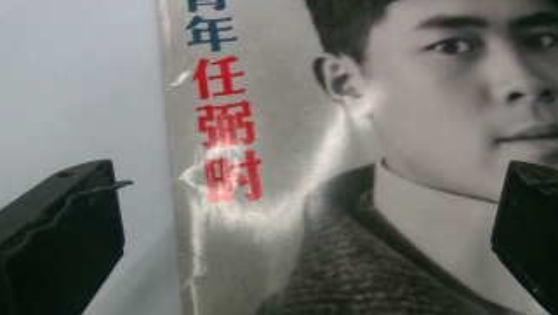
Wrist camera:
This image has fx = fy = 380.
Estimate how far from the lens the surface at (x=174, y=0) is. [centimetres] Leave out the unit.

16

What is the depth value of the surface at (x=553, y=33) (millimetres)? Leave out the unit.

146

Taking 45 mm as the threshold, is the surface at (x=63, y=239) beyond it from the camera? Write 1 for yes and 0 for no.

1

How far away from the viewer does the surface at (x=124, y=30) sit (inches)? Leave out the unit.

6

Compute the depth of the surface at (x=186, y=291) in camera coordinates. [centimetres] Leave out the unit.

11

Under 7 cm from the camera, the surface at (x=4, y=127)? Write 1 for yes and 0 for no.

0

